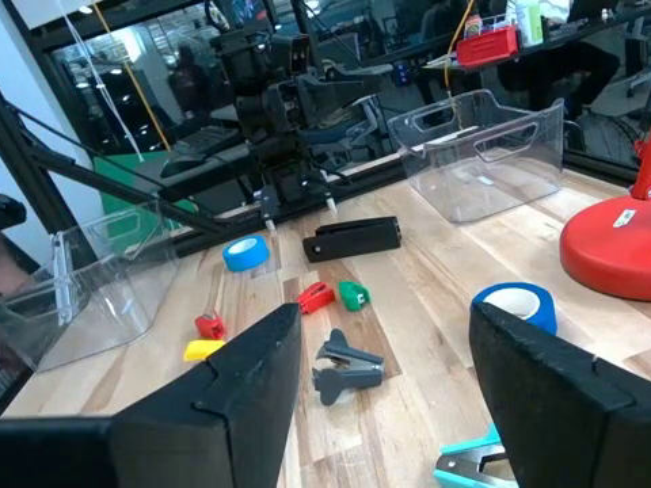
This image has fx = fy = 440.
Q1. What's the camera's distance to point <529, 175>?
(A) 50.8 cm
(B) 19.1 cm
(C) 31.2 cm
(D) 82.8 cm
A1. (A)

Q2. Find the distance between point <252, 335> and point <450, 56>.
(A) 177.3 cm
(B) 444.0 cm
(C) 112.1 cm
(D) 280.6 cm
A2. (D)

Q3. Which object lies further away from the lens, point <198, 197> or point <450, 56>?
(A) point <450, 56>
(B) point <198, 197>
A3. (A)

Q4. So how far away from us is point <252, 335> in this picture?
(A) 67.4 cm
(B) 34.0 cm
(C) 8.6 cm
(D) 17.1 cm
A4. (C)

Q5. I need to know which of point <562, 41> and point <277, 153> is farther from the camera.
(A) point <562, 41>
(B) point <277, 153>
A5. (A)

